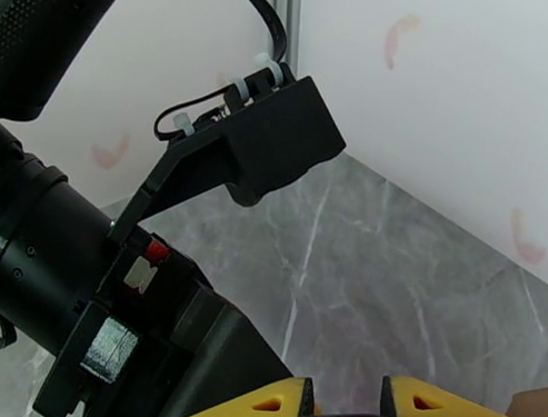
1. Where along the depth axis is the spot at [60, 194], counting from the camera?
About 15.0cm.
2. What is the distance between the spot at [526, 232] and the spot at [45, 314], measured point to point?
It comes to 45.2cm.
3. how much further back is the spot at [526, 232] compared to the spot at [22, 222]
The spot at [526, 232] is 30.4cm farther back.
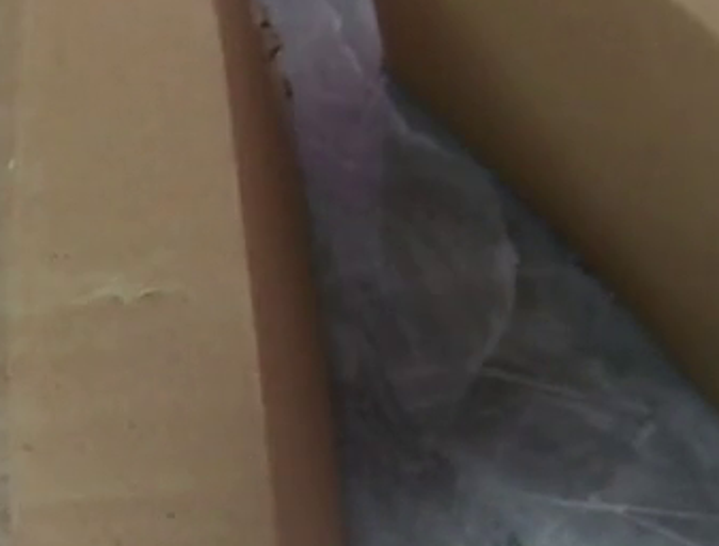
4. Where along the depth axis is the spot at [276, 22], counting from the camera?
About 38.2cm.
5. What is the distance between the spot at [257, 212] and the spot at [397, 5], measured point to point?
It comes to 15.7cm.
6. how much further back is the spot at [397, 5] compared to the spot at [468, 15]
The spot at [397, 5] is 4.1cm farther back.
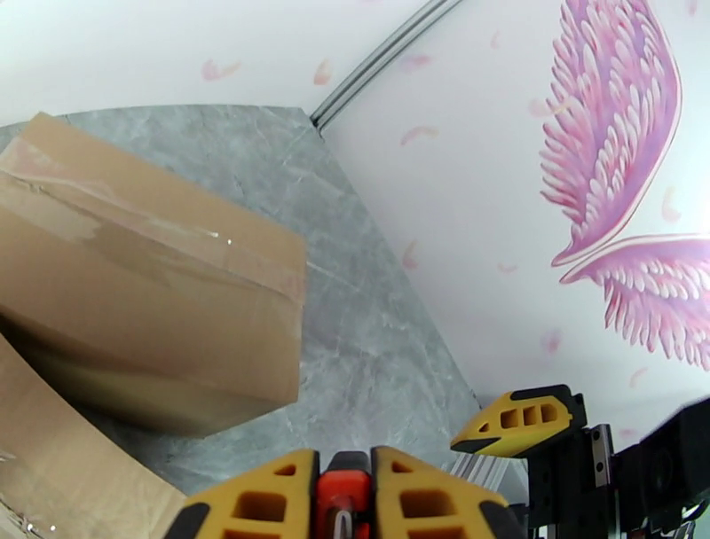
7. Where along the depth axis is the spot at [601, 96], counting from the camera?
About 45.2cm.
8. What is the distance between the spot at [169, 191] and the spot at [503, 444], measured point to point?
It comes to 24.2cm.
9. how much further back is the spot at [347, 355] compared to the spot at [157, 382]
The spot at [347, 355] is 31.2cm farther back.
